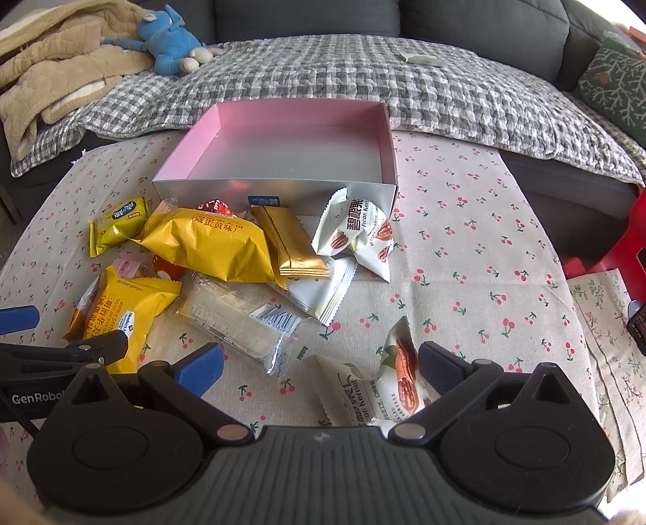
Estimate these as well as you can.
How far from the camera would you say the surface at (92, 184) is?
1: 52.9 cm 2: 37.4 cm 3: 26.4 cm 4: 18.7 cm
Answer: 2
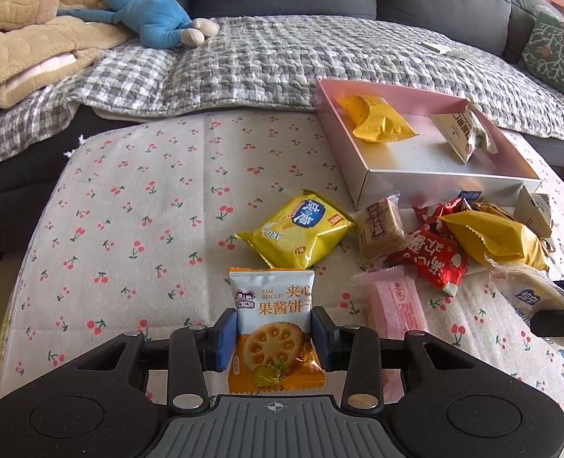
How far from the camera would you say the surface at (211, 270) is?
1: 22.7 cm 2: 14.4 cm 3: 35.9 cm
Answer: 1
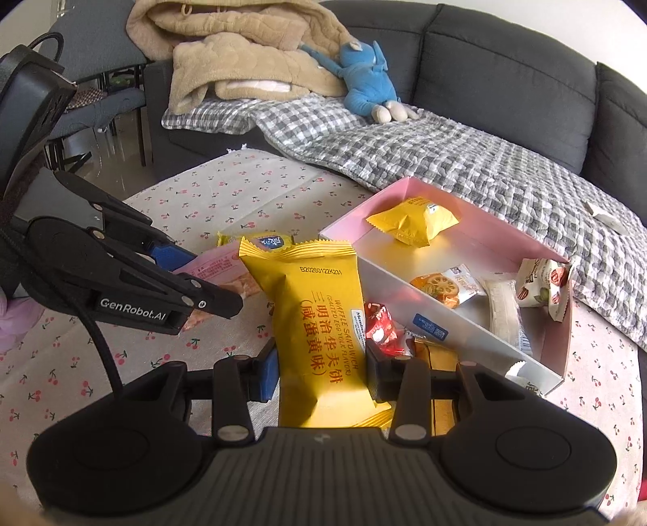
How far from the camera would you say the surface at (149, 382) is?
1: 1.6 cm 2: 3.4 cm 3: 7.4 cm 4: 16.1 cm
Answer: 3
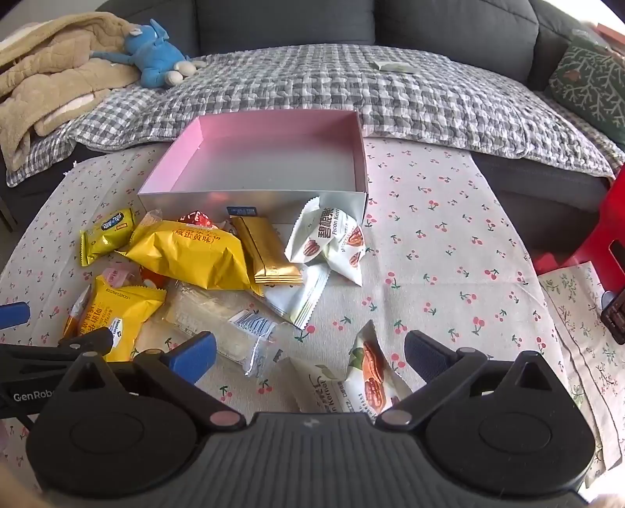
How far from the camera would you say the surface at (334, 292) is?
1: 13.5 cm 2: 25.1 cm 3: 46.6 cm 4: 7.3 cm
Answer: 2
